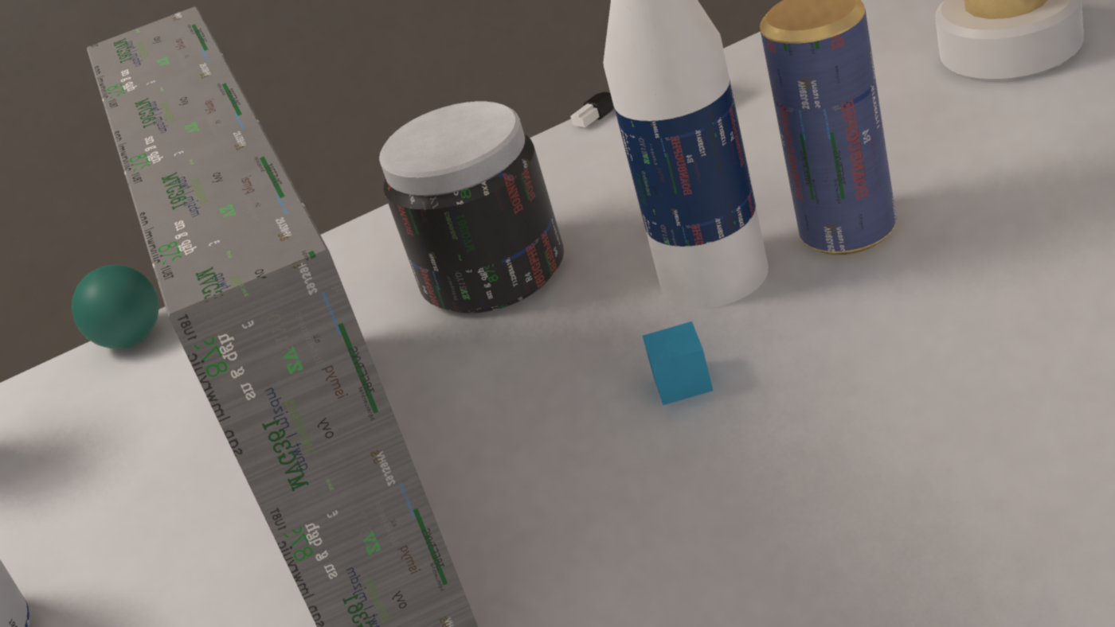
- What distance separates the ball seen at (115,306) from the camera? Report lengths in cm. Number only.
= 89.6
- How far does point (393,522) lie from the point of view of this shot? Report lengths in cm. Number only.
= 57.7
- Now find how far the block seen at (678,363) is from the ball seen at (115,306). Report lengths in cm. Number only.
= 35.9
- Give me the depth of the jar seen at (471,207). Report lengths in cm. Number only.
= 81.6
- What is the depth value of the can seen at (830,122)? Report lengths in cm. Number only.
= 76.8
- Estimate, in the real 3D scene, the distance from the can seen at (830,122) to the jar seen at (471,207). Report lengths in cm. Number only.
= 19.4
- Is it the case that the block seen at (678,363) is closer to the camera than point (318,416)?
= no
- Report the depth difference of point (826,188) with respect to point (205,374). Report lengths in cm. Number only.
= 27.1
